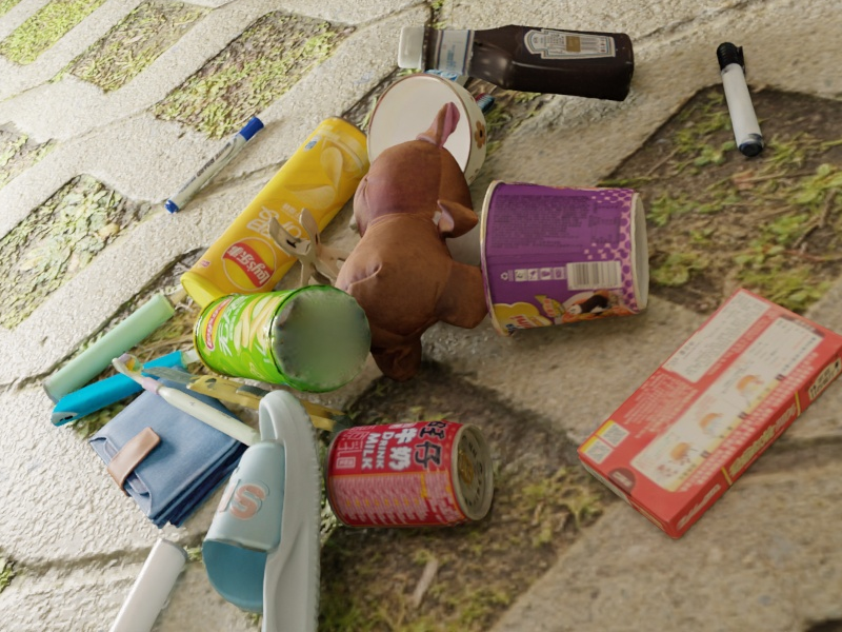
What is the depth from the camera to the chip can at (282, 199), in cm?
88.8
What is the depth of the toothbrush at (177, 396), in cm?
77.9
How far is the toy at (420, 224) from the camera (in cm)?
74.2
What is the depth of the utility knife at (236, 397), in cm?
75.9
